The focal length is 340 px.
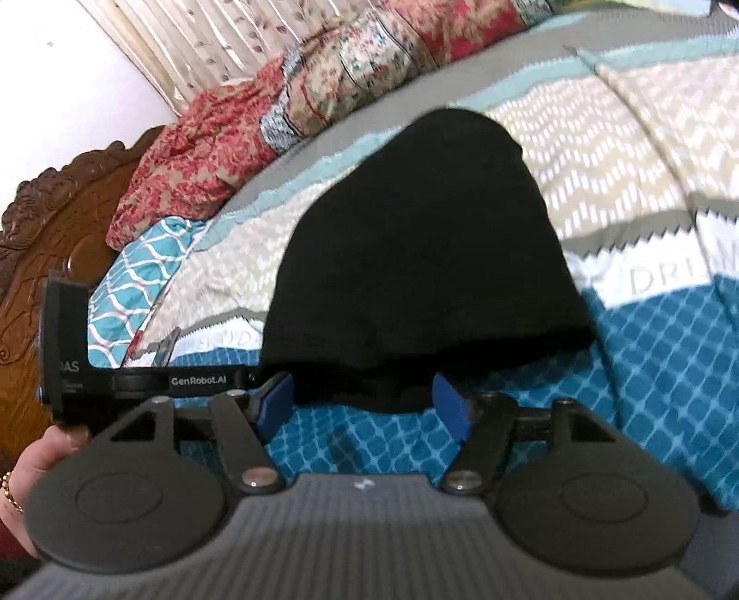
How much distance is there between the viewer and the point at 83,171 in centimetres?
87.4

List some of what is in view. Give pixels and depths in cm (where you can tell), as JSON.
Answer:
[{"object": "pants", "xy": [416, 254], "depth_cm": 18.6}, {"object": "carved wooden headboard", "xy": [46, 231]}]

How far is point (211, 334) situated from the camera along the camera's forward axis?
0.41m

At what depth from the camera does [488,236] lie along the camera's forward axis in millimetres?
166

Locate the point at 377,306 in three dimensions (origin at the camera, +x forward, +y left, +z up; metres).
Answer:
(0.188, -0.006, -0.003)

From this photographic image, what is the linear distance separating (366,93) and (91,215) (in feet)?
3.23

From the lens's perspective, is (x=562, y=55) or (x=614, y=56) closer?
(x=614, y=56)

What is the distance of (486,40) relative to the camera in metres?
0.52

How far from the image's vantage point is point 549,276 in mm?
146

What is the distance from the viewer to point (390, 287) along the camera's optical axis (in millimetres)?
188

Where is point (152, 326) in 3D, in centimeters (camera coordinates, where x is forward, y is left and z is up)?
(62.5, 44.7, -5.2)

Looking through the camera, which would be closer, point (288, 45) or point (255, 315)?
point (255, 315)

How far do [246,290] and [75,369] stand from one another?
0.29m

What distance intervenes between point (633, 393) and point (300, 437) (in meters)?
0.19

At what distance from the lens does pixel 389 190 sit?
225 millimetres

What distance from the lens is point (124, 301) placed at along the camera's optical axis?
682 millimetres

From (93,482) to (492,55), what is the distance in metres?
0.73

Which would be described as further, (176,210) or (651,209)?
(176,210)
